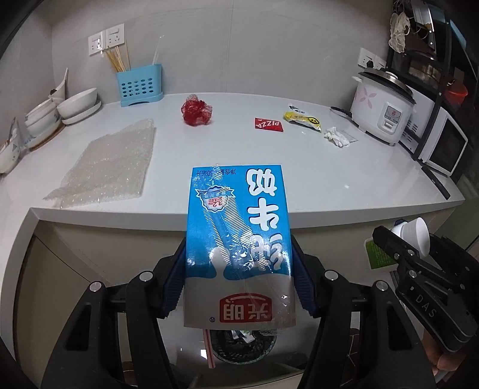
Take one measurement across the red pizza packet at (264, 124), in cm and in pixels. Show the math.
True size ≈ 6.5 cm
Endpoints: (254, 123), (282, 126)
Size in the image = √((282 − 254)² + (126 − 123)²) = 28 px
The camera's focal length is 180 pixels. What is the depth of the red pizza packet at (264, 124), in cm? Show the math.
Depth = focal length × true size / size in the image = 180 × 6.5 / 28 = 41.8 cm
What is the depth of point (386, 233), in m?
0.12
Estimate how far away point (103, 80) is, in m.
0.46
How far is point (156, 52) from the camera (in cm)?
43.9
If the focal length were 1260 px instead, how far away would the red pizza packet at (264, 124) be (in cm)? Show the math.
Depth = focal length × true size / size in the image = 1260 × 6.5 / 28 = 292.5 cm
